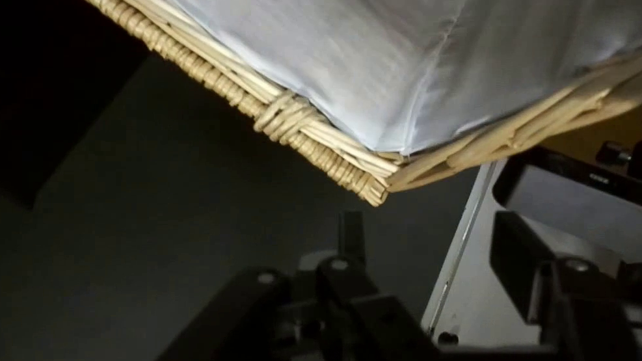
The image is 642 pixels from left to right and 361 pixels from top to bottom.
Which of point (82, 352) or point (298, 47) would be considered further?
point (82, 352)

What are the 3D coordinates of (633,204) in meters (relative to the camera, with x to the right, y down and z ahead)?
(0.163, 0.013, 0.243)

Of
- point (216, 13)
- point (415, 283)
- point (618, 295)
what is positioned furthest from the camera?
point (415, 283)

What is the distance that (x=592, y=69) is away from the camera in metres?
0.195

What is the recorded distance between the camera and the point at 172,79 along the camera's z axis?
5.624ft

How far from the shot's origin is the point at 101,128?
5.295 feet

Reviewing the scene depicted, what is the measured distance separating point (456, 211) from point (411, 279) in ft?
1.182

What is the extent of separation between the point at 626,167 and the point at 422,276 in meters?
1.595

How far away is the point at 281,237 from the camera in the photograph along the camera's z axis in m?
1.667

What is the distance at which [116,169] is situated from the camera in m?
1.593

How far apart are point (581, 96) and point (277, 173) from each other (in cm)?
154.9

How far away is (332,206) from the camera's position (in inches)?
68.76

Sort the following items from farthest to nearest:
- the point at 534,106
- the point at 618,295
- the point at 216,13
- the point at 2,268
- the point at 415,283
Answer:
the point at 415,283 → the point at 2,268 → the point at 216,13 → the point at 534,106 → the point at 618,295

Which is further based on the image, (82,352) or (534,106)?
(82,352)

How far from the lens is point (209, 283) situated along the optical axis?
1570 millimetres

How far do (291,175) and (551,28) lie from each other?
1.508m

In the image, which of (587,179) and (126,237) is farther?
(126,237)

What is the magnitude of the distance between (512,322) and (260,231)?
100.6cm

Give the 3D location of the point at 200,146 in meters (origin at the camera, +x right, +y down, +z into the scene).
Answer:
(-0.420, -0.117, 1.680)

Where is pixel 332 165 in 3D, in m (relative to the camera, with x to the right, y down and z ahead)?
(0.008, -0.010, 0.337)

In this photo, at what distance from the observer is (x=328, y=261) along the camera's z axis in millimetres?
127

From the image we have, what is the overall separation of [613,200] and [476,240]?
1722 millimetres

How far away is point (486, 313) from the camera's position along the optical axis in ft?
5.798
